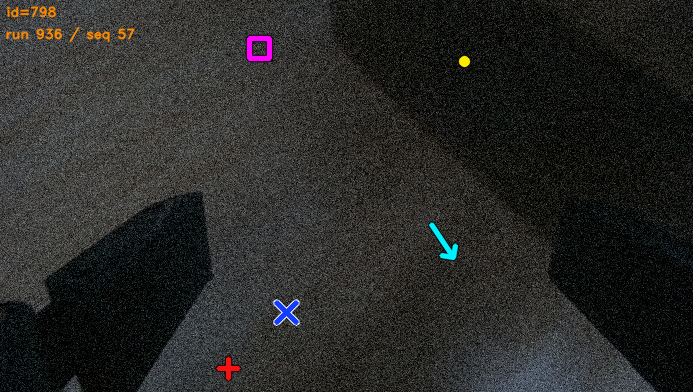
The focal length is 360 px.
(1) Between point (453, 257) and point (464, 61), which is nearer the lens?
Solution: Point (453, 257), I think.
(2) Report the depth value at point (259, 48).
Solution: Looks like 7.3 in.
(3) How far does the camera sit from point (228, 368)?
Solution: It's 4.7 in away.
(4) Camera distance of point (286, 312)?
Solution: Somewhere near 5.0 in.
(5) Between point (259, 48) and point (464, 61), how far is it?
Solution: 4.3 in
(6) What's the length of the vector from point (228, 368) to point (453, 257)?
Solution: Looks like 3.6 in.
